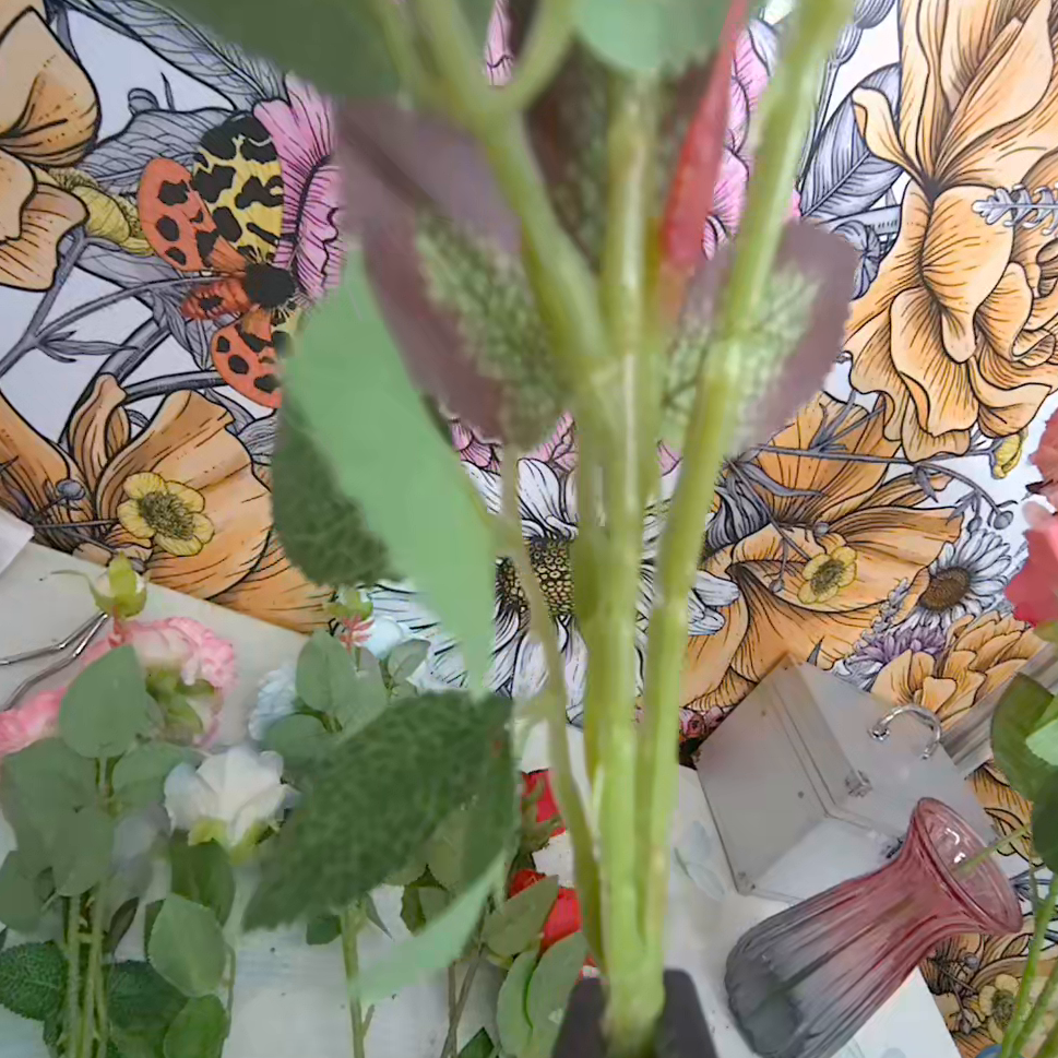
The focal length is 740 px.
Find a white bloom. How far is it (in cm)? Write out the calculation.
Pixel: (228, 797)
Opposite edges: (212, 753), (247, 845)
Size in the image = √((247 − 212)² + (845 − 753)²) = 98 px
Physical size ≈ 5.0 cm
Distance = focal length × physical size ÷ size in the image = 740 × 5.0 ÷ 98 = 37.8 cm
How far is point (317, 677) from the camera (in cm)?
46.9
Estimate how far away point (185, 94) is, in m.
0.37
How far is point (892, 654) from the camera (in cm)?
79.3
